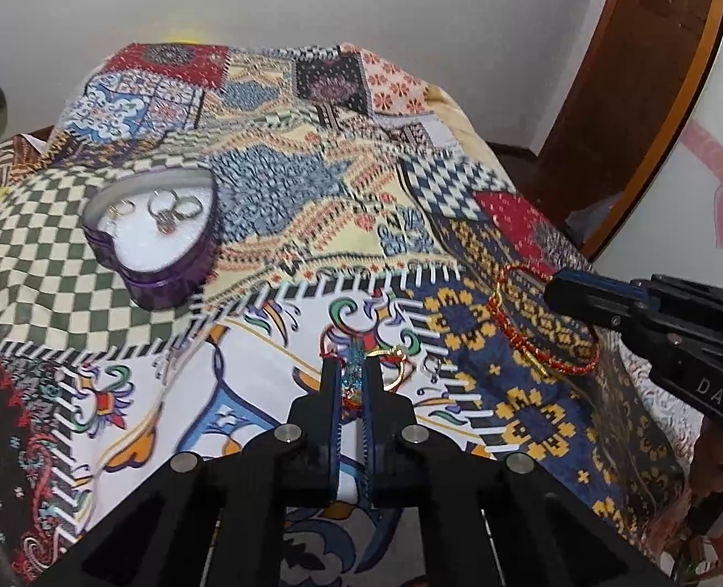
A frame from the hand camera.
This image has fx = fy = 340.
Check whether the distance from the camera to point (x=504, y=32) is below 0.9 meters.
no
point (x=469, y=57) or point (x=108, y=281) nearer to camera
point (x=108, y=281)
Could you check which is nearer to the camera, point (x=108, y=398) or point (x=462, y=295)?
point (x=108, y=398)
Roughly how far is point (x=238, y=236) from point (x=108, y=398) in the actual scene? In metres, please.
0.140
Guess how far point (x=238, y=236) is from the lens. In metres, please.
0.224
